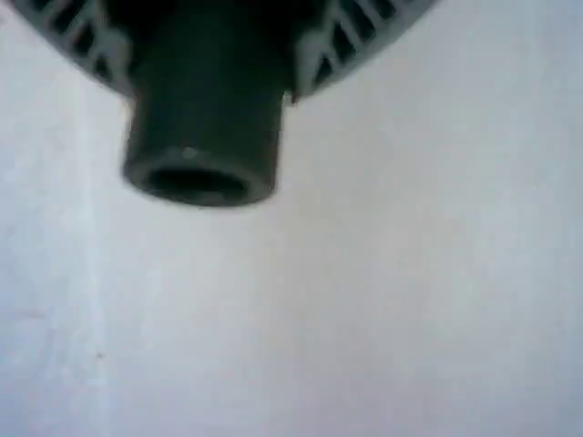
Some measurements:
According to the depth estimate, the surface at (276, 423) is 252 mm from the camera.
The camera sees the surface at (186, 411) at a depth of 267 mm.
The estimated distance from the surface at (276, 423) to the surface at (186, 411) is 61 mm.
